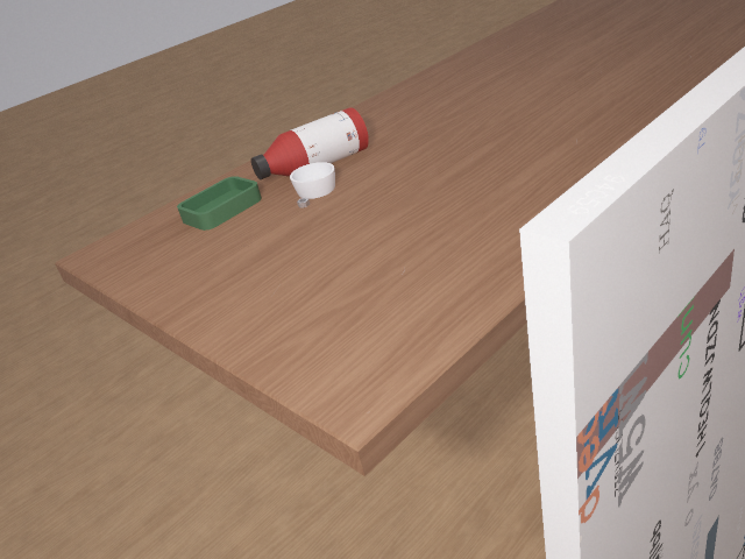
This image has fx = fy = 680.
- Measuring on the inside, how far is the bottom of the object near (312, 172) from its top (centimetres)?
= 1.8
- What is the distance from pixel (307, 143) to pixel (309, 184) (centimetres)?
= 7.5
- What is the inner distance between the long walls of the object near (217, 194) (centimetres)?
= 5.3
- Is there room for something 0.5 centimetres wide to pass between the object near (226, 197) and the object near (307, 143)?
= Yes.
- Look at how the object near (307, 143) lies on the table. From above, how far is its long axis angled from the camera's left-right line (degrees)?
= 31
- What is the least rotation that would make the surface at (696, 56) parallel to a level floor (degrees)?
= 0
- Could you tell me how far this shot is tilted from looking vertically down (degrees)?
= 58
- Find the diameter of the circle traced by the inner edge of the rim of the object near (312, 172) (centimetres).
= 5.1
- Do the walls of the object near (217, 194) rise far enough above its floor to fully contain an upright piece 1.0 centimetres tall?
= Yes.
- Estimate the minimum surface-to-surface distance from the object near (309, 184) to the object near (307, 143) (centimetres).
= 0.7
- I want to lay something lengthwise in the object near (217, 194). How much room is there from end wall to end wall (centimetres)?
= 8.3
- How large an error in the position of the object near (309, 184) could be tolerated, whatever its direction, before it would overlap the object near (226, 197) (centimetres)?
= 4.4
